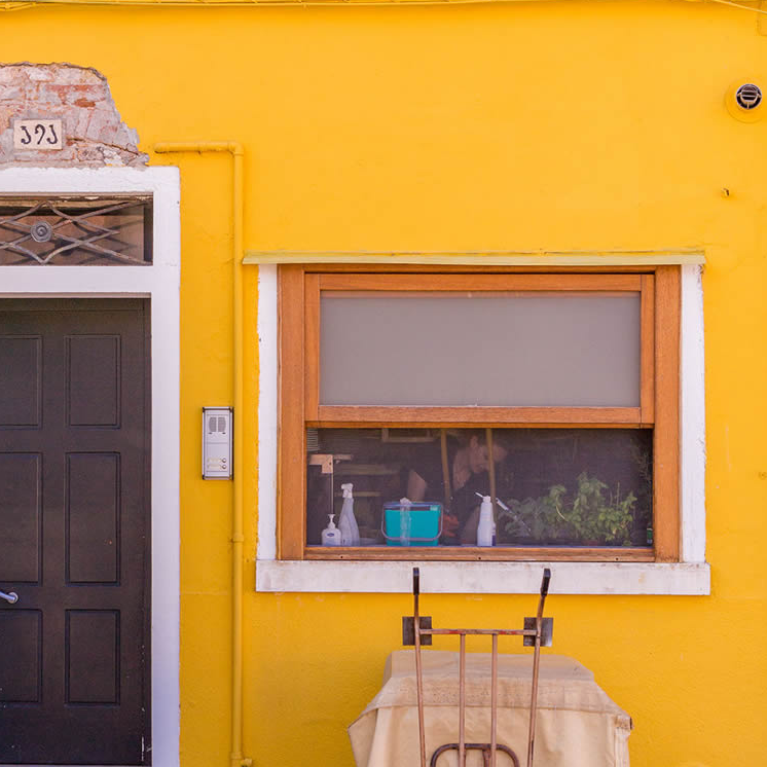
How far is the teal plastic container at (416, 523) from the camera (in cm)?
631.6
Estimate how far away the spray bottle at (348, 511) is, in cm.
633.6
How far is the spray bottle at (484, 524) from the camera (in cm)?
630.1
